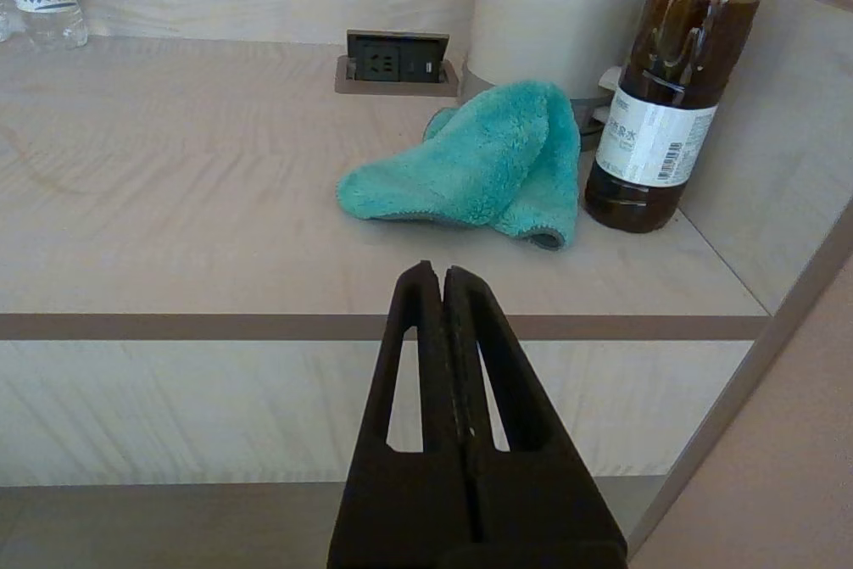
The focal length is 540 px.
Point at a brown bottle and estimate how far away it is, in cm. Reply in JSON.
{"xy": [692, 36], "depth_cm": 29.8}
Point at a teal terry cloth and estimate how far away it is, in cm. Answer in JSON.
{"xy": [488, 172], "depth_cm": 35.9}
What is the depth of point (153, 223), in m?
0.37
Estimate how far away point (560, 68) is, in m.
0.43
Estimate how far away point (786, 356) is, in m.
0.34
